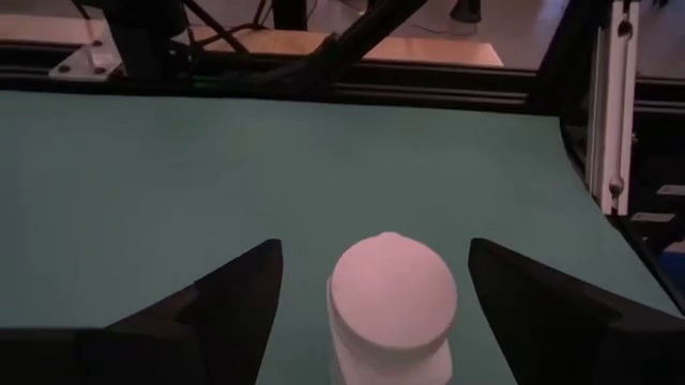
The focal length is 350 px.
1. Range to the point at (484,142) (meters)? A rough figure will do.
0.29 m
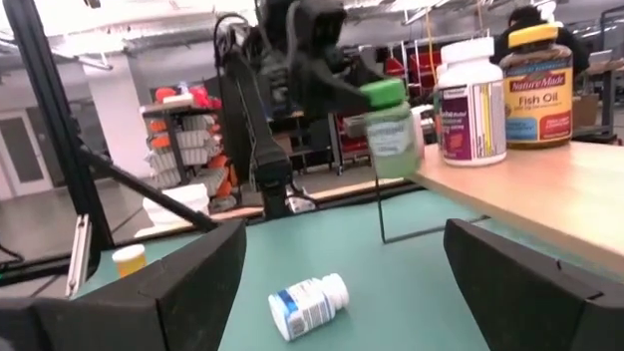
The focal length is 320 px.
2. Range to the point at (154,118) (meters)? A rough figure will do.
2.57 m
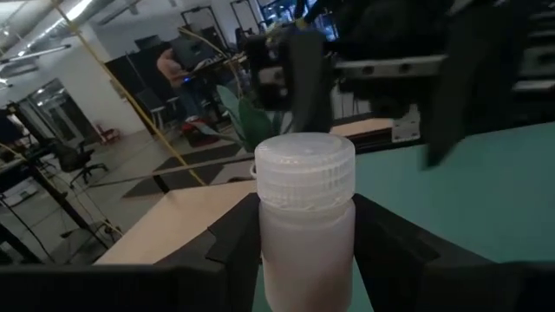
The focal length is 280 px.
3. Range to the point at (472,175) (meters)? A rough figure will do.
0.41 m
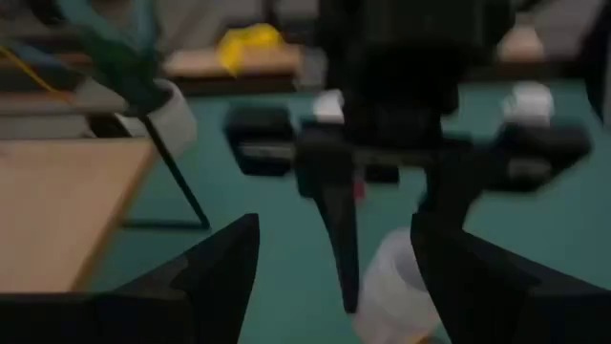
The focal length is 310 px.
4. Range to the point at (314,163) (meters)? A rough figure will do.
0.15 m
